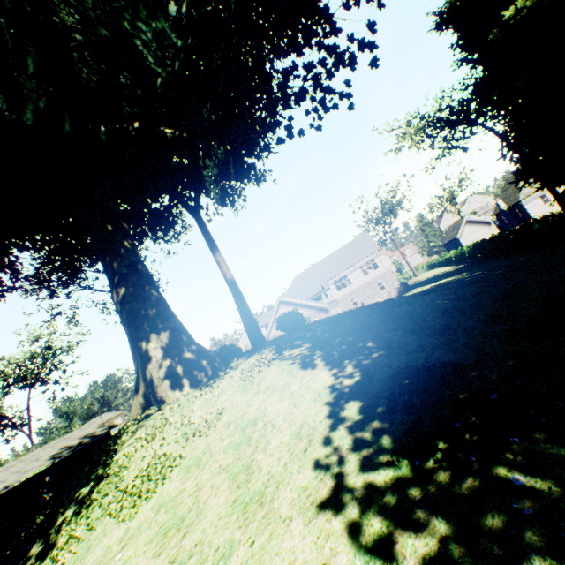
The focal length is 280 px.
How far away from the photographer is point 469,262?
3553 cm

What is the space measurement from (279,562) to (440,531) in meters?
1.72

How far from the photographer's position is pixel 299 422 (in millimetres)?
5836

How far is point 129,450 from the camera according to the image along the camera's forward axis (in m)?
8.73

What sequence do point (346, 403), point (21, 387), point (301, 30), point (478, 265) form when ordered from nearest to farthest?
point (346, 403)
point (301, 30)
point (478, 265)
point (21, 387)

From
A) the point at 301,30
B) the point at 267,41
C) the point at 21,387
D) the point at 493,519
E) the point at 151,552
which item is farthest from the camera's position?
the point at 21,387

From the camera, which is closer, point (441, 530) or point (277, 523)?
point (441, 530)

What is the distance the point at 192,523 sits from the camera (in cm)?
441

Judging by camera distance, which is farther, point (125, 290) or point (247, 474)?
point (125, 290)

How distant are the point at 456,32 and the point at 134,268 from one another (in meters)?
32.4

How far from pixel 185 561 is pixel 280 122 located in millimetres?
13860

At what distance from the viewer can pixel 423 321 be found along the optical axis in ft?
26.9

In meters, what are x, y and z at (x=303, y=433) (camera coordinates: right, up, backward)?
(0.40, -2.88, -5.40)

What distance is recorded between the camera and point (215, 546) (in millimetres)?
3725

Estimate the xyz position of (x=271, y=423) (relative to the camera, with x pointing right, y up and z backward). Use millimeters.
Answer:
(-245, -3123, -6266)

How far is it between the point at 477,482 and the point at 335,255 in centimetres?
4966

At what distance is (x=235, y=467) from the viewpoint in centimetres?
532

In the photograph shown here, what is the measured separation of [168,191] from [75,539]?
53.5ft

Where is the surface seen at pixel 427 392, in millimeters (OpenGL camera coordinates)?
(2490, -1885, -4844)

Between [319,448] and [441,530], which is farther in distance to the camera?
[319,448]

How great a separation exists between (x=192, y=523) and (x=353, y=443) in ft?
9.20

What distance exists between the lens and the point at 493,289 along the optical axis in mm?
9305

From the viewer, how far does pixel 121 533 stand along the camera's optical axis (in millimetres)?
5242
